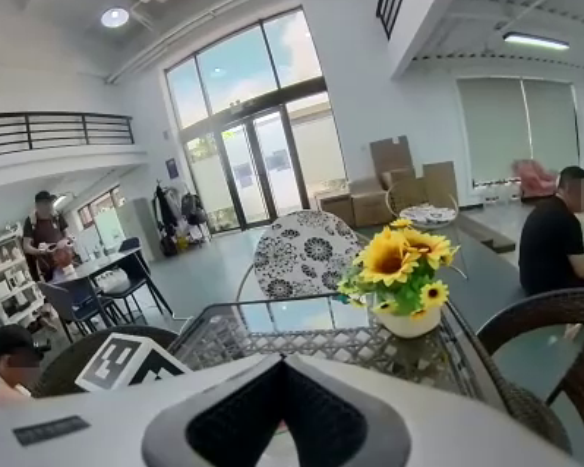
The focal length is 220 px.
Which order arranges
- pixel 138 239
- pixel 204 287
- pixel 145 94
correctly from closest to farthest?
pixel 138 239 < pixel 204 287 < pixel 145 94

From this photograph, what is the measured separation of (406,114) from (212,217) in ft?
13.777

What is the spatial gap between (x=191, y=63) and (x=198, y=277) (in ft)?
14.236

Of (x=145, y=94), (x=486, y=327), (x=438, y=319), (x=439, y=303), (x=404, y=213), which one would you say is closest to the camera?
(x=439, y=303)

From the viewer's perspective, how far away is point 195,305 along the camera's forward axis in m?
1.968

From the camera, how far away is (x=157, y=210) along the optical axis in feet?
13.622

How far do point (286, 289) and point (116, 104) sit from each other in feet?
18.657

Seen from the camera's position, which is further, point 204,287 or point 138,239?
point 204,287

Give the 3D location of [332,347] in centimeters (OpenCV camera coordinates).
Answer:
(7.4, 20.2, 36.1)

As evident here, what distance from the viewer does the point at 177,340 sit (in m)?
0.455

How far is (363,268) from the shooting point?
0.338 metres

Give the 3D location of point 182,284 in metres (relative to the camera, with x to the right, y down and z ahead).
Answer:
(-1.368, 0.630, 2.532)

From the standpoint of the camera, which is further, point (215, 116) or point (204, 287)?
point (215, 116)

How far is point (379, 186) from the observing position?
10.319 ft

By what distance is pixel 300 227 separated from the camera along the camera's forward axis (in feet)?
2.544

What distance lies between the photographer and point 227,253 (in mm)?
3300

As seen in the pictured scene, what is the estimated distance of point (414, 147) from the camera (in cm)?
325.4

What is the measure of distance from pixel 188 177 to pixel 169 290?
2752 millimetres

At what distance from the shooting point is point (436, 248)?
29.6 centimetres

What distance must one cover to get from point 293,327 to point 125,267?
2.025m

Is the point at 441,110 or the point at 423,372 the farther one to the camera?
the point at 441,110

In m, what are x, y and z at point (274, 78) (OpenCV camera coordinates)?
(-0.312, -2.900, 3.679)

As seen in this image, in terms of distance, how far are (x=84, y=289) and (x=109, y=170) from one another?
3736mm
